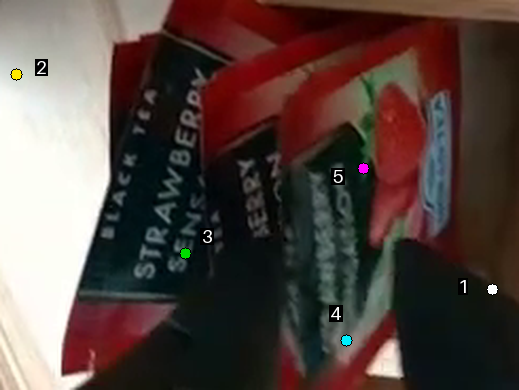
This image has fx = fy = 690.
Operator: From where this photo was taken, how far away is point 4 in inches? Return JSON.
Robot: {"result_in": 4.4}
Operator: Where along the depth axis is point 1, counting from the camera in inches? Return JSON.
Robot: {"result_in": 3.4}
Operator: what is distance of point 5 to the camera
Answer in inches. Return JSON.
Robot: {"result_in": 4.6}
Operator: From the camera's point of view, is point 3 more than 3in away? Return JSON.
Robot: {"result": true}
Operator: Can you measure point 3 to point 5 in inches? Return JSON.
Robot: {"result_in": 1.3}
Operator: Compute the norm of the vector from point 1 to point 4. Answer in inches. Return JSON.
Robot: {"result_in": 1.3}
